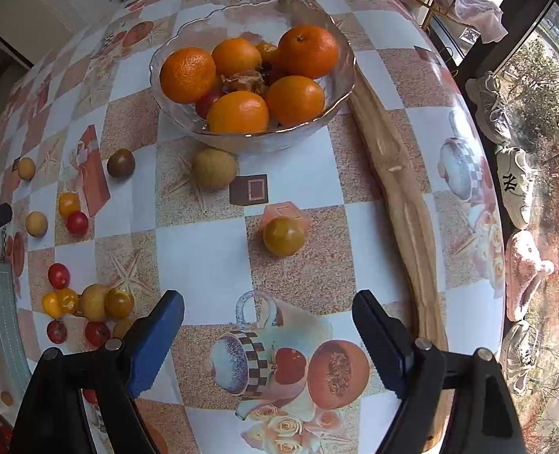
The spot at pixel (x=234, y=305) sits 15 centimeters from the camera.
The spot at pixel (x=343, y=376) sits 14 centimeters from the camera.
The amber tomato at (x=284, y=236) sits 13 centimeters from the camera.
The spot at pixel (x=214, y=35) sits 14 centimeters from the camera.
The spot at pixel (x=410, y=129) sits 15 centimeters from the camera.
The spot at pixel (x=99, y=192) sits 16 centimeters from the camera.
